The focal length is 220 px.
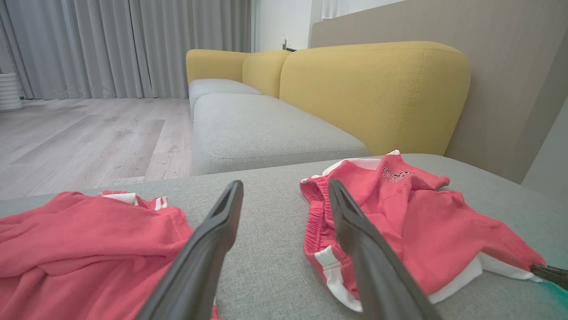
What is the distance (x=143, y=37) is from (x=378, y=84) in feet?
10.633

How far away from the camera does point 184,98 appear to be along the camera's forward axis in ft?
10.076

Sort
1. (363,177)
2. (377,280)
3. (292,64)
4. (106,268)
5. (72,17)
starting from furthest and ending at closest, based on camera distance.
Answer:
1. (72,17)
2. (292,64)
3. (363,177)
4. (106,268)
5. (377,280)

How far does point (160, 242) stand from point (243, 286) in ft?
0.256

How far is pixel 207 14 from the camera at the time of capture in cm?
288.4

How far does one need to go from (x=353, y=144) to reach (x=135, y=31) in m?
3.328

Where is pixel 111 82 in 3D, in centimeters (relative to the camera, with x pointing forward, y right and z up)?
(277.7, -228.5, 116.1)

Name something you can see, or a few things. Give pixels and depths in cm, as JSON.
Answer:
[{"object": "beige wall", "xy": [510, 66], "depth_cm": 65.1}]

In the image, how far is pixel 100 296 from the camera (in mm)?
138

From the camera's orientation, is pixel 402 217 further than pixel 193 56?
No

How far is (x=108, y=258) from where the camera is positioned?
5.90 inches

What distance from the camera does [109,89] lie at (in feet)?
9.173

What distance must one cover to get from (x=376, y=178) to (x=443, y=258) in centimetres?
13.6

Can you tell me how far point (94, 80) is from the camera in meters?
2.686

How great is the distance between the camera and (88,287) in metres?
0.136

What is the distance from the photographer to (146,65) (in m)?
2.859

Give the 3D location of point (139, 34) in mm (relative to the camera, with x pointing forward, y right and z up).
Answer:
(2688, -1865, 1742)

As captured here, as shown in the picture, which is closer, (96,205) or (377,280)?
(377,280)
